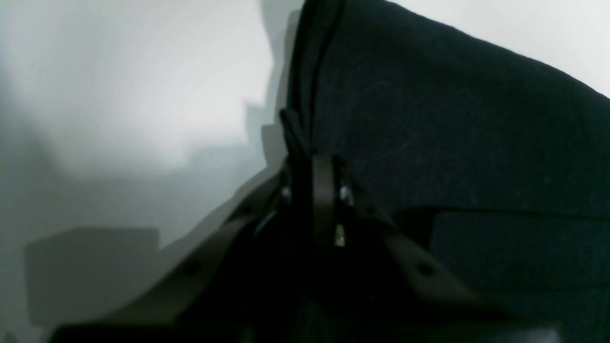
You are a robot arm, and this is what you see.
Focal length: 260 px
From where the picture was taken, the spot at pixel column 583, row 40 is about 7 inches away.
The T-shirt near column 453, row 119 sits 5 inches from the camera.
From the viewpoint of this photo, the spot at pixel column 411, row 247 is 3 inches away.
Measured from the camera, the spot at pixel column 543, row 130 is 6 inches away.
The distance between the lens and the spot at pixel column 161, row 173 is 4 inches.
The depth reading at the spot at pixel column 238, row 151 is 5 inches.
